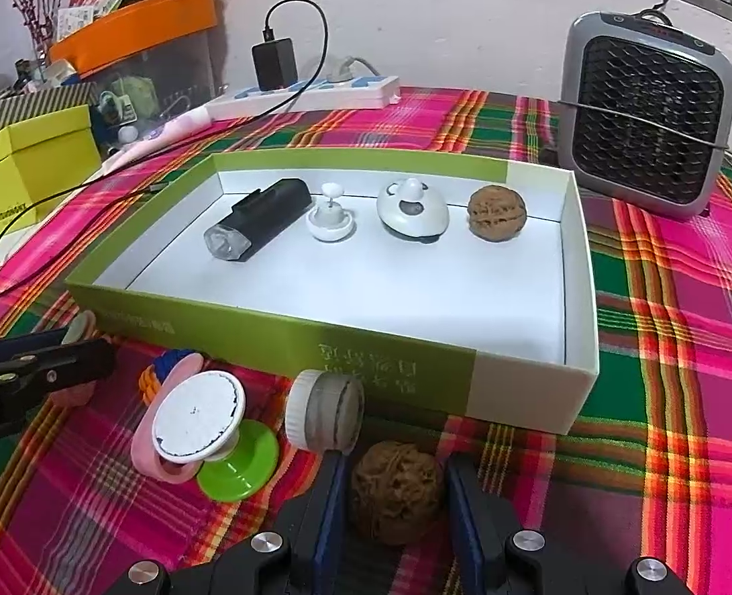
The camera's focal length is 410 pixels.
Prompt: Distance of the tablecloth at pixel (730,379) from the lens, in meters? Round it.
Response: Around 0.13 meters

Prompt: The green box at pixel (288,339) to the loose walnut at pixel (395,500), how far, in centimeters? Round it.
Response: Around 6 centimeters

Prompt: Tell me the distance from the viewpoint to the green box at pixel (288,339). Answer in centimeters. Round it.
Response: Around 14 centimeters

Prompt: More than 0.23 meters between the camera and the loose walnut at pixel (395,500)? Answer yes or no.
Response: No

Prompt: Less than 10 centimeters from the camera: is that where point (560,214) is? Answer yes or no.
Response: No

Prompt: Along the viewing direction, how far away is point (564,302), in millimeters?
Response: Around 172 millimeters

